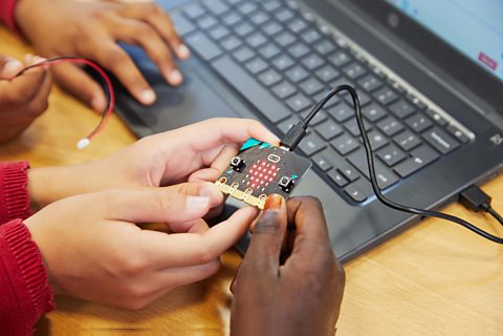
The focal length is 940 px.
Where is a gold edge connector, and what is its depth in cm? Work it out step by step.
Position in the image: (241, 194)
Edges: (215, 183), (264, 204)
Size in the image = sqrt((264 - 215)**2 + (204 - 183)**2) = 53 px
Actual size ~ 3.9 cm
Depth = focal length * actual size / size in the image = 940 * 3.9 / 53 = 69.2 cm
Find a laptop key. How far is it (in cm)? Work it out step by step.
Position in the image: (250, 89)
Edges: (216, 59), (285, 118)
Size in the image = sqrt((285 - 216)**2 + (118 - 59)**2) = 91 px
Actual size ~ 8.1 cm
Depth = focal length * actual size / size in the image = 940 * 8.1 / 91 = 83.7 cm
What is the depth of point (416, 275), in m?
0.72
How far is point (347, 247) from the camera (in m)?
0.72
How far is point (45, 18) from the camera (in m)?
0.90
